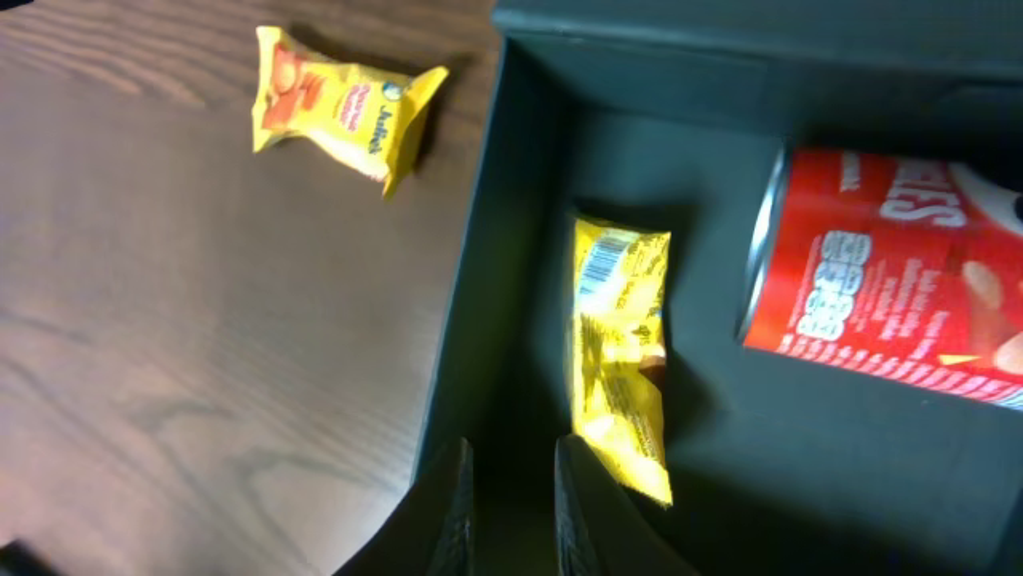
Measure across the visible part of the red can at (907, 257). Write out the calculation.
Real size ≈ 6.0 cm
Endpoints: (880, 375), (930, 160)
Apparent size = √((930 - 880)² + (375 - 160)²) = 221 px
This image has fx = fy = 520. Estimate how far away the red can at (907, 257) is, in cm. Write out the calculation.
Depth = focal length · real size / apparent size = 520 · 6.0 / 221 = 14.1 cm
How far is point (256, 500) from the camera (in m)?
0.321
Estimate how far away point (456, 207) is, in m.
0.255
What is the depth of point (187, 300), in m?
0.333
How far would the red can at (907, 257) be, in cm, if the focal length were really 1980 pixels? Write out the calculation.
Depth = focal length · real size / apparent size = 1980 · 6.0 / 221 = 53.8 cm
